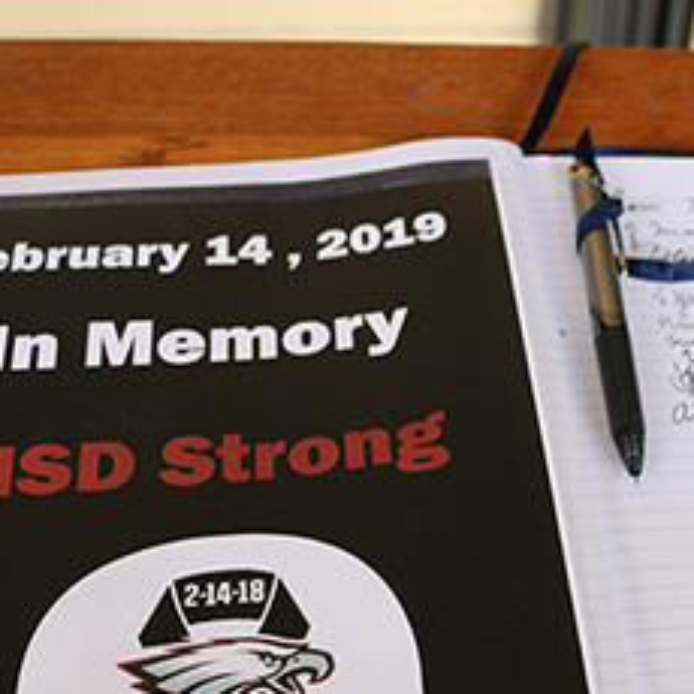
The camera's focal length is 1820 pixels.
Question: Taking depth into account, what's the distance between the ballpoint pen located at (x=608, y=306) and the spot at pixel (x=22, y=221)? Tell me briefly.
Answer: Looks like 219 mm.

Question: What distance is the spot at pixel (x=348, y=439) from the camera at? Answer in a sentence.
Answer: Its depth is about 606 mm.

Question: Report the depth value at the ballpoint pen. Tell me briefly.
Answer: Somewhere near 648 mm.

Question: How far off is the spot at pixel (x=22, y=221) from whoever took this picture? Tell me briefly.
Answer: Maybe 671 mm.

